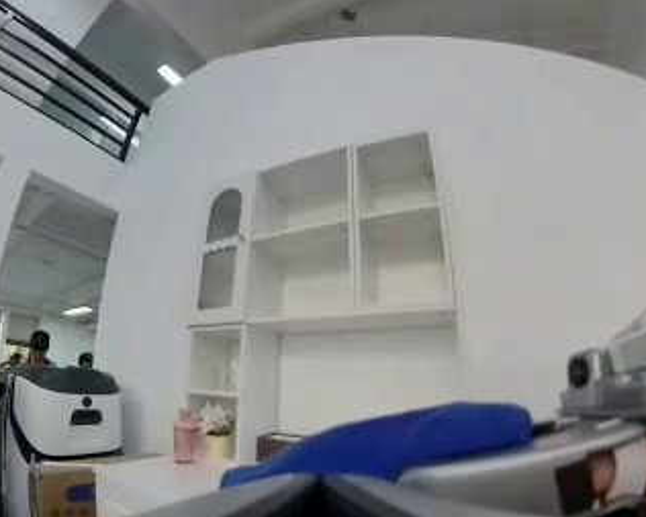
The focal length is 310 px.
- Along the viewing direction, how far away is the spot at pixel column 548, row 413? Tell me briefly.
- I'd estimate 77.5 centimeters.
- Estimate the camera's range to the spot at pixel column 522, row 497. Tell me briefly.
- I'd estimate 7.3 centimeters.
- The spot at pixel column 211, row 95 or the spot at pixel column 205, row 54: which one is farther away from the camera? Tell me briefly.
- The spot at pixel column 205, row 54, by depth.
